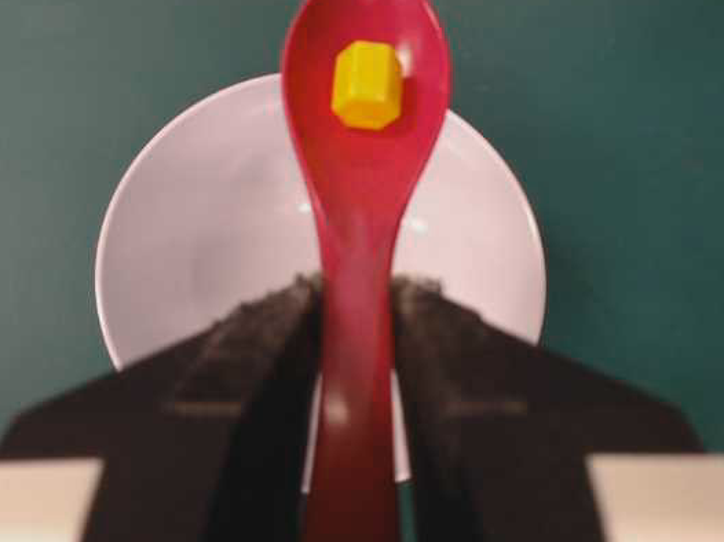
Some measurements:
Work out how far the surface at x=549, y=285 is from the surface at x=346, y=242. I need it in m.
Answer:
A straight line from the surface at x=549, y=285 to the surface at x=346, y=242 would be 0.229 m long.
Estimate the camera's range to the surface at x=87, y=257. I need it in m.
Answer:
The surface at x=87, y=257 is at a depth of 0.366 m.
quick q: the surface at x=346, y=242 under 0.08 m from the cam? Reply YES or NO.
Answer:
NO
